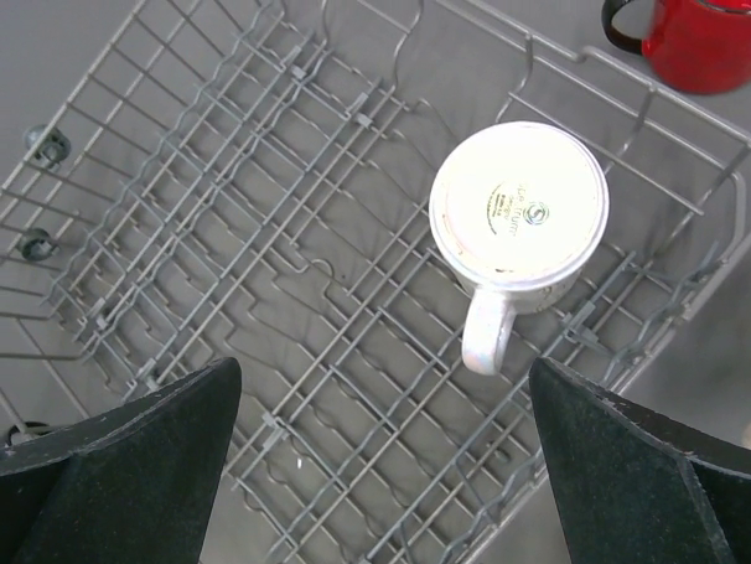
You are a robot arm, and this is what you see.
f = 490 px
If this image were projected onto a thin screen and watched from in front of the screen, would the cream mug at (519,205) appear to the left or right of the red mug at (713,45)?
left
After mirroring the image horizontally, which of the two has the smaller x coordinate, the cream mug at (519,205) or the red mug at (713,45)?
the red mug
